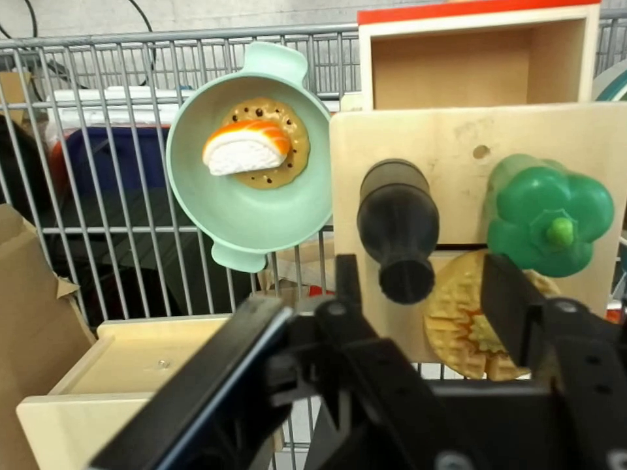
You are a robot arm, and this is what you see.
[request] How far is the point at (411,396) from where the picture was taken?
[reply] About 0.083 m from the camera.
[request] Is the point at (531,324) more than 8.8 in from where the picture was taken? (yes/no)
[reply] No.
